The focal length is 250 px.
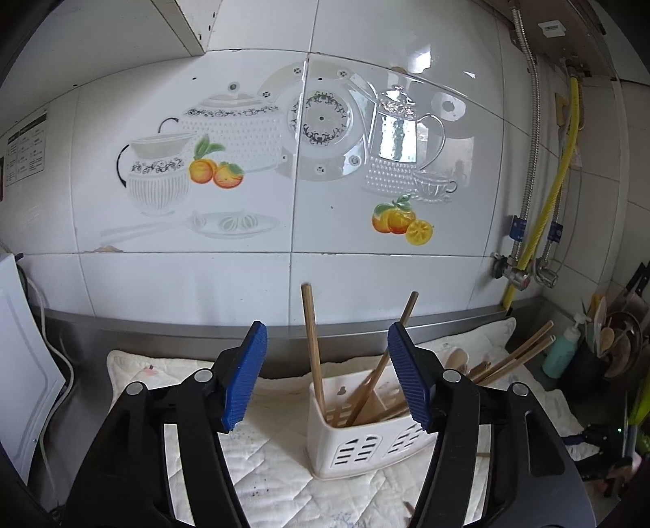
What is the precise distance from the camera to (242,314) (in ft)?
1.061

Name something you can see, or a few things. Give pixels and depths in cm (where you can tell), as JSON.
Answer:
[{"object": "quilted white cloth", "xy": [268, 459], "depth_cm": 23.8}, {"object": "yellow hose", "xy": [561, 178]}, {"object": "dark pot", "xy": [614, 341]}, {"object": "white slotted utensil holder", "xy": [358, 431], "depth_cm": 17.5}]

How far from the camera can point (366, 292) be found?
13.96 inches

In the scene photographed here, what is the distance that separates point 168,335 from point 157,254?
11.3 cm

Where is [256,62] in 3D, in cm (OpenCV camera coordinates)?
(-8.1, -22.8, 20.9)

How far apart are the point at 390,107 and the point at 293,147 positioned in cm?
13.3

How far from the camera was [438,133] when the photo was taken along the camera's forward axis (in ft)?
0.942

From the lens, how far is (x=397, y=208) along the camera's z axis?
12.43 inches

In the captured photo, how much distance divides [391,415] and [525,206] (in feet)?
1.291

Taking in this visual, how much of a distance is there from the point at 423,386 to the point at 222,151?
0.921 ft

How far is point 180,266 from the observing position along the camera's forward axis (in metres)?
0.279

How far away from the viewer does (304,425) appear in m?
0.299

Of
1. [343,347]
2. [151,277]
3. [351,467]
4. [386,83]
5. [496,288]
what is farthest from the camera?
[496,288]

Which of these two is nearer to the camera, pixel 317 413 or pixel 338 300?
pixel 317 413

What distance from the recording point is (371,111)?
0.856 ft

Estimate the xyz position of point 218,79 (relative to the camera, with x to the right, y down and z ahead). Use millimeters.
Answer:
(-124, -207, 207)

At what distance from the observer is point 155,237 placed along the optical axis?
257 millimetres

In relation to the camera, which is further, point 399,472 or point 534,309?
point 534,309
